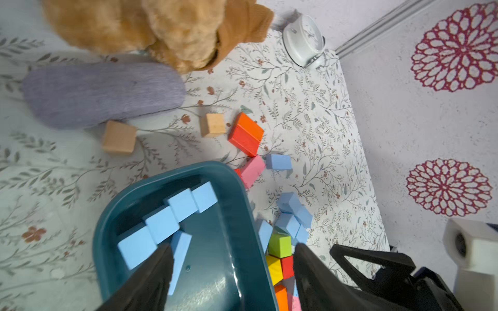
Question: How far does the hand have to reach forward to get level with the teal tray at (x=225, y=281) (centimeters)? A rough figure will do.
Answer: Close to 9 cm.

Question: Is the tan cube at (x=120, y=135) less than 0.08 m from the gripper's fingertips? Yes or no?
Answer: no

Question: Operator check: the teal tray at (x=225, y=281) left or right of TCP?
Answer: Left!

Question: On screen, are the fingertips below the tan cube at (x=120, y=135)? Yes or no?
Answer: Yes.

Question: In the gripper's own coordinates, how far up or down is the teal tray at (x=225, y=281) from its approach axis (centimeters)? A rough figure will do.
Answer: It's 18 cm down.

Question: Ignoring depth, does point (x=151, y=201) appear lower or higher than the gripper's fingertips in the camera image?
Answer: In the camera image, point (x=151, y=201) appears higher than the gripper's fingertips.

